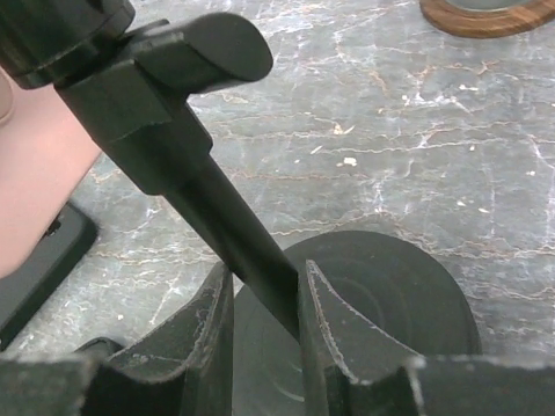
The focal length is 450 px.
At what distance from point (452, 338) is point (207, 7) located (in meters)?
0.336

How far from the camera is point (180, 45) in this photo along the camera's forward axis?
0.078 metres

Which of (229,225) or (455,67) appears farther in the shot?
(455,67)

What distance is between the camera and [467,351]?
174 millimetres

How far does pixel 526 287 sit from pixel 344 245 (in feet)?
0.260

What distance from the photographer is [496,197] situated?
21.0 cm

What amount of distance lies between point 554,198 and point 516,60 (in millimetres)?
89

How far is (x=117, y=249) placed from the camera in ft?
0.924

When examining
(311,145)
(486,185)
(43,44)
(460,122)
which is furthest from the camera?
(311,145)

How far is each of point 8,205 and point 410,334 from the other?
5.92 inches

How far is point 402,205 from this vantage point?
0.226m

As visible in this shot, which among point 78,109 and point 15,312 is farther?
point 15,312

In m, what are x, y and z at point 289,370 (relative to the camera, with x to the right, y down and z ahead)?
(0.005, 0.068, 0.190)

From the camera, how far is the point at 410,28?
28.9cm

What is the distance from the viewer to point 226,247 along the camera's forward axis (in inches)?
4.95

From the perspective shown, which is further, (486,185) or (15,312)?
(15,312)

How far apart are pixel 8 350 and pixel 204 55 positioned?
268 mm

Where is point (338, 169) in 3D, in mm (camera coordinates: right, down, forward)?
(34, -21, 252)

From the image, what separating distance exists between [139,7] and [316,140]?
0.280 metres

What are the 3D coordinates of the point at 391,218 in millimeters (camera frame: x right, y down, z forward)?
(56, 5, 225)

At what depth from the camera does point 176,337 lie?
0.279ft

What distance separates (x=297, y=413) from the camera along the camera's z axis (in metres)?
0.182

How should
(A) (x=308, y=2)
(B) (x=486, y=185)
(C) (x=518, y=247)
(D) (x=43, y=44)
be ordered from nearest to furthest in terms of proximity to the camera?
(D) (x=43, y=44), (C) (x=518, y=247), (B) (x=486, y=185), (A) (x=308, y=2)
